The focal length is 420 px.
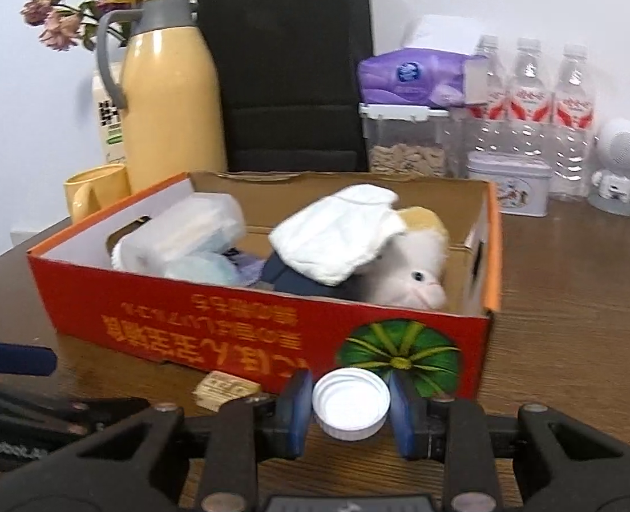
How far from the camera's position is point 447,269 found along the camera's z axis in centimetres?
35.3

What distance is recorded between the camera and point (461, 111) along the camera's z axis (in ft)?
1.555

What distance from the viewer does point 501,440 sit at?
81mm

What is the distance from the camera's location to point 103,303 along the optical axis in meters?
0.254

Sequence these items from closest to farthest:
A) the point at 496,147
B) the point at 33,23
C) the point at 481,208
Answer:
the point at 481,208 < the point at 496,147 < the point at 33,23

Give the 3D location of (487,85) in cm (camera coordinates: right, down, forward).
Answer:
(21.3, -22.0, 47.7)

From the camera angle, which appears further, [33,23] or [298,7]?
[33,23]

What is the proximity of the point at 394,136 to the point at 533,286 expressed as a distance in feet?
0.866

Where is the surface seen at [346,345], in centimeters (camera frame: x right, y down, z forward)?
(1.4, 4.1, 19.3)

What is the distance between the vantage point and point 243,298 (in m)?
0.202

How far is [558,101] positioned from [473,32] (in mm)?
147

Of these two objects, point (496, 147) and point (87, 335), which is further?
point (496, 147)

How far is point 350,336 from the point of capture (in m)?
0.190

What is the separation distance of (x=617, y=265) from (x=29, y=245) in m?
0.742

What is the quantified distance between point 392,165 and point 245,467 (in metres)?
0.486

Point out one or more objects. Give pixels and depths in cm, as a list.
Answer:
- wrapped pack [179, 233]: 30.7 cm
- red cardboard box [247, 324]: 21.0 cm
- white bottle cap [350, 404]: 12.8 cm
- plush toy [410, 267]: 26.1 cm
- white cloth [339, 238]: 24.3 cm

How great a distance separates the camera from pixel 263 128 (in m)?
0.585

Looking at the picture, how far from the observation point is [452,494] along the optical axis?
55mm
